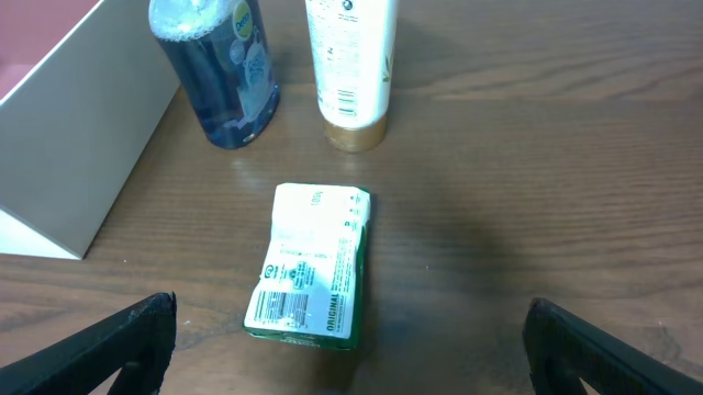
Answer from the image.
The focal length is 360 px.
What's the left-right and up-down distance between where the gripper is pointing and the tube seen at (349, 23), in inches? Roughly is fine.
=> Right: 0 inches, then up: 3 inches.
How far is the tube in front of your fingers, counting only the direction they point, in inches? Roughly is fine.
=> 5 inches.
